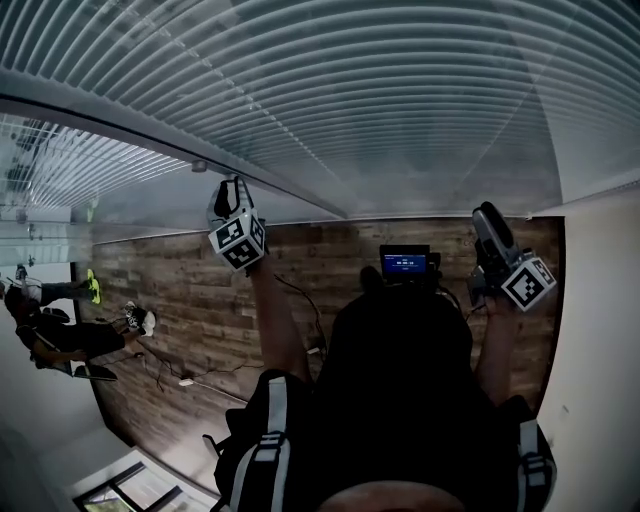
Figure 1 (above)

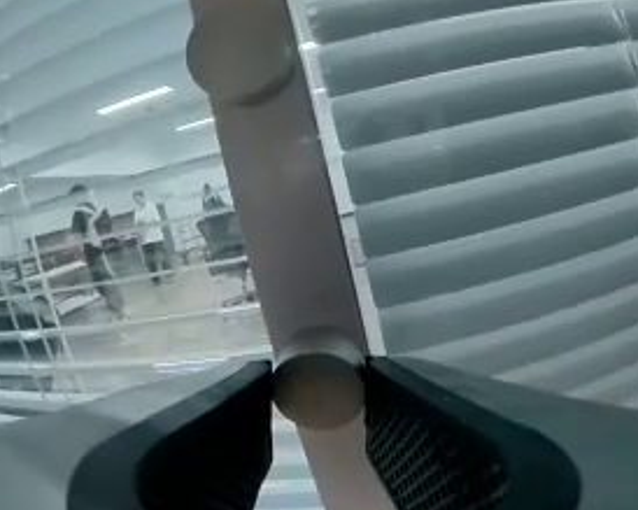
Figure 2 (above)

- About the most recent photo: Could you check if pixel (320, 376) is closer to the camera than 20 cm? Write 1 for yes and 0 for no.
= 1
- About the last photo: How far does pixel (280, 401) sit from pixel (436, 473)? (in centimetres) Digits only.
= 3.9
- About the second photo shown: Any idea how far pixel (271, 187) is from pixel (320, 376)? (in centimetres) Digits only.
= 4.8
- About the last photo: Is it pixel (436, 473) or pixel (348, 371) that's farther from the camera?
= pixel (348, 371)
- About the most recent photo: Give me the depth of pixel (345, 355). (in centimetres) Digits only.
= 8.3
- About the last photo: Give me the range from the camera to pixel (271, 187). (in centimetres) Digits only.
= 8.9
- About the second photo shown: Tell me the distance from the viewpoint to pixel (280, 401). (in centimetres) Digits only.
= 8.3
